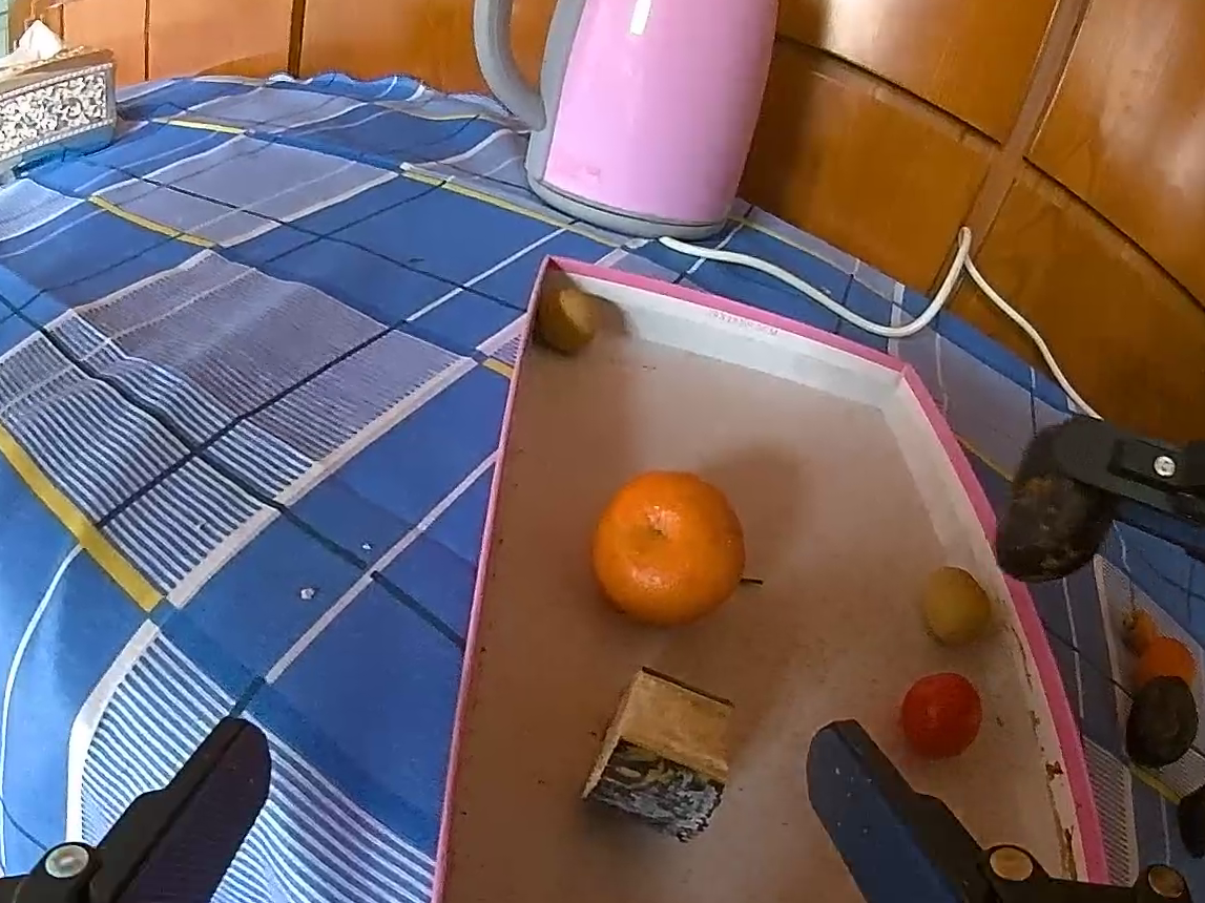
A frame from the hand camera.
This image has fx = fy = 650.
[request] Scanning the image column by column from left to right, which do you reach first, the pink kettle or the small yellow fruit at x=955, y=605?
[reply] the pink kettle
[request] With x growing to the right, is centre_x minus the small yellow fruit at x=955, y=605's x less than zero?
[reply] yes
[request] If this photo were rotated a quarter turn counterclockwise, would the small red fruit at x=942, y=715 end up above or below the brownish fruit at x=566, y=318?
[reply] above
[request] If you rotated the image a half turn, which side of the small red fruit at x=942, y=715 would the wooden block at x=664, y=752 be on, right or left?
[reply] right
